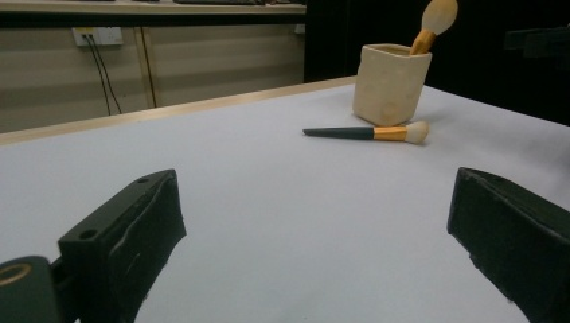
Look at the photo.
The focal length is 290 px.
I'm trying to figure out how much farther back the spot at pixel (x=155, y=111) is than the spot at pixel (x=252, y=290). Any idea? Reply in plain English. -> The spot at pixel (x=155, y=111) is farther from the camera than the spot at pixel (x=252, y=290) by 31.1 cm.
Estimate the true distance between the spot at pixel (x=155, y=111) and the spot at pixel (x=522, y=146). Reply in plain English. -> In the real scene, the spot at pixel (x=155, y=111) and the spot at pixel (x=522, y=146) are separated by 58.8 cm, point to point.
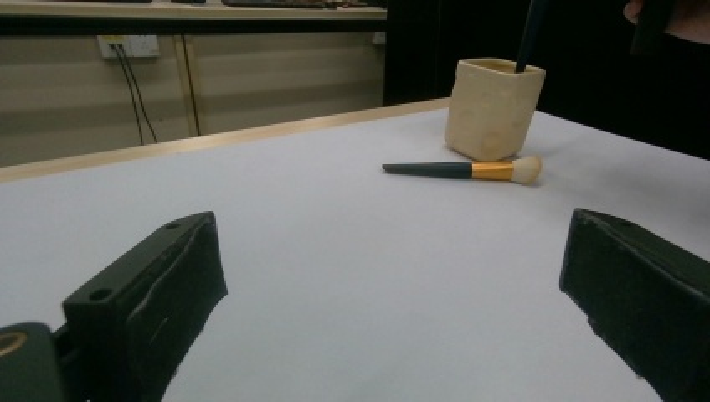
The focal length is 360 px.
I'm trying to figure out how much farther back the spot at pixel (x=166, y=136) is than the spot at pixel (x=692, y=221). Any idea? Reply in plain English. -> The spot at pixel (x=166, y=136) is farther from the camera than the spot at pixel (x=692, y=221) by 105.7 cm.
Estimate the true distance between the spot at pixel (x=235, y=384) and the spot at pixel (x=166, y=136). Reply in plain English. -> In the real scene, the spot at pixel (x=235, y=384) and the spot at pixel (x=166, y=136) are separated by 144.6 cm, point to point.
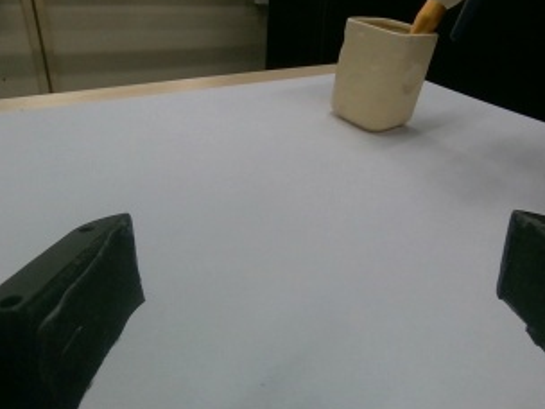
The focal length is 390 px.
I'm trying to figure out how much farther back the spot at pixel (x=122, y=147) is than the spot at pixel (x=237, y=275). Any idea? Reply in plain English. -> The spot at pixel (x=122, y=147) is farther from the camera than the spot at pixel (x=237, y=275) by 11.0 cm.
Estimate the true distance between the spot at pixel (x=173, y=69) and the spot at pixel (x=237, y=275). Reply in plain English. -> In the real scene, the spot at pixel (x=173, y=69) and the spot at pixel (x=237, y=275) are separated by 158.3 cm, point to point.
